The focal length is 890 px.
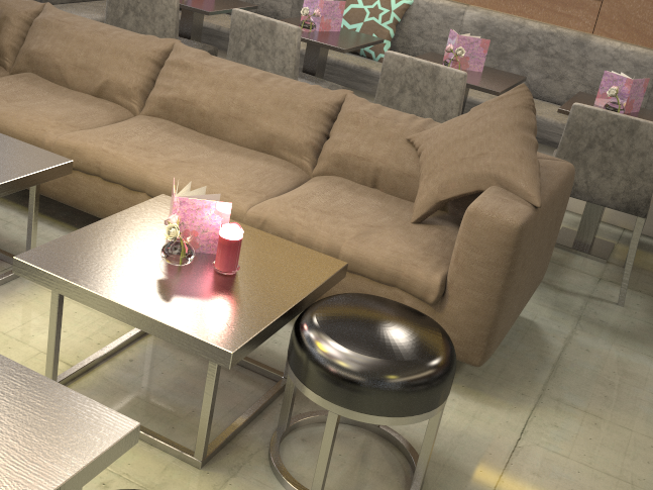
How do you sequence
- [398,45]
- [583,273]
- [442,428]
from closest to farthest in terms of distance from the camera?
[442,428]
[583,273]
[398,45]

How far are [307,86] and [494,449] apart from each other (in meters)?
1.54

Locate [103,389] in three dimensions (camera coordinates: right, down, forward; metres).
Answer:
(-0.63, 0.41, 2.51)

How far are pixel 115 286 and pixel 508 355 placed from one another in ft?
4.97

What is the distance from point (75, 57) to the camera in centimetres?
363

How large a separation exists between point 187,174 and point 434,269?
0.93 meters

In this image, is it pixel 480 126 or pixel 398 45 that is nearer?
pixel 480 126

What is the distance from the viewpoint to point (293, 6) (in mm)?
5333

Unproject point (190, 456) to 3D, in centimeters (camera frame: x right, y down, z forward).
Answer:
(-35, 54, 228)

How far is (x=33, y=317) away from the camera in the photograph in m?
2.78

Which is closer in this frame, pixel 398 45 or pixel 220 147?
pixel 220 147

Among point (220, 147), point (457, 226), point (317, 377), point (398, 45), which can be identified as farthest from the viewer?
point (398, 45)

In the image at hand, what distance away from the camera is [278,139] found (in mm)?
3333

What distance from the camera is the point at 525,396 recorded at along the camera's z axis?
2912 millimetres

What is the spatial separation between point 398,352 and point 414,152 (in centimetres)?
118

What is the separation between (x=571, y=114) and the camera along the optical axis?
3526 millimetres

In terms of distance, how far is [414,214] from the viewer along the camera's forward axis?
298cm

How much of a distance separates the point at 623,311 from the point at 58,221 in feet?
7.49

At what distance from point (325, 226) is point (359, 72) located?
2.18 meters

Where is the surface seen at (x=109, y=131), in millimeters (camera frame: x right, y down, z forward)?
(-808, -421, 3286)

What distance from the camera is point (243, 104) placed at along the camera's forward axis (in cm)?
337

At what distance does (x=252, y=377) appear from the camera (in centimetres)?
271
